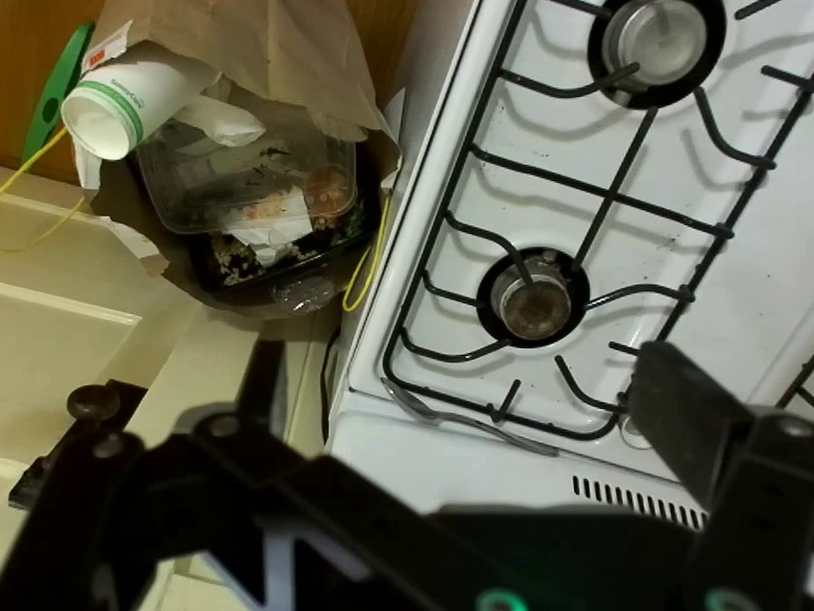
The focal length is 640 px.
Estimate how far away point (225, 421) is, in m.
0.115
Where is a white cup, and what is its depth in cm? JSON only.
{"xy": [130, 95], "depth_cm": 52.5}
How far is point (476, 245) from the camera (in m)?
0.568
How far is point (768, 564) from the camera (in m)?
0.075
